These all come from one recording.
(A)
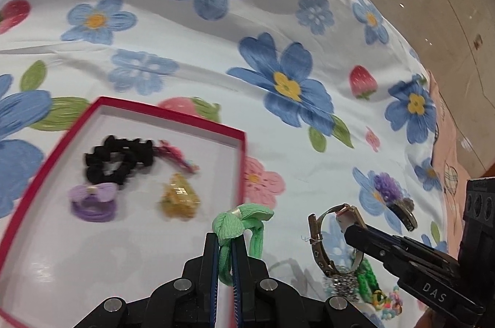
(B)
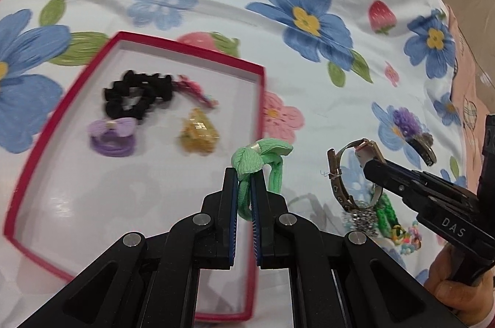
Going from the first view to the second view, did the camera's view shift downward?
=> yes
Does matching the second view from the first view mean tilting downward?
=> yes
